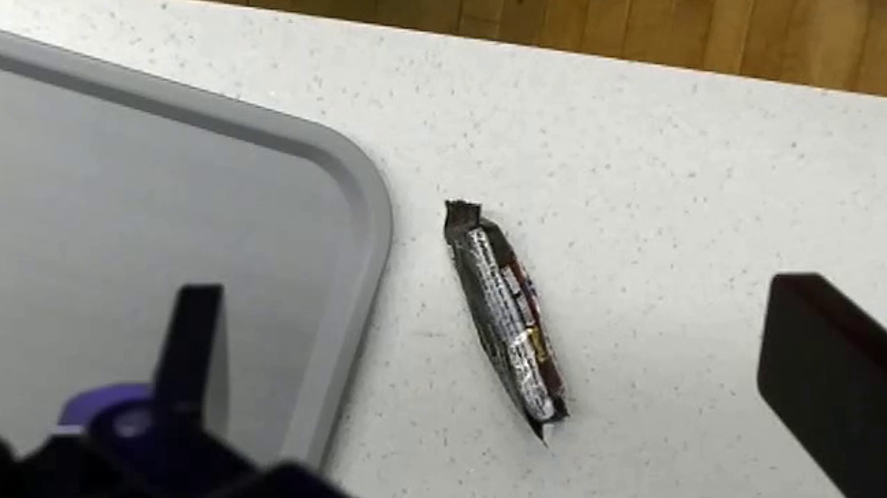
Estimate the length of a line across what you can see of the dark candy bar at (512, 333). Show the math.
True size ≈ 12.6 cm
Opposite edges: (469, 203), (543, 425)
Size in pixels = √((543 − 469)² + (425 − 203)²) = 234 px
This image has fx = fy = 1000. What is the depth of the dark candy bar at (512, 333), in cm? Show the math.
Distance = focal length × true size / size in pixels = 1000 × 12.6 / 234 = 53.8 cm
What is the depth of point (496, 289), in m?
0.52
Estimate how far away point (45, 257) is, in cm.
52.2
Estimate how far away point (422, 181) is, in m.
0.53
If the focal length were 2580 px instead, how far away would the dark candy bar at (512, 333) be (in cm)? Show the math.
Distance = focal length × true size / size in pixels = 2580 × 12.6 / 234 = 138.9 cm
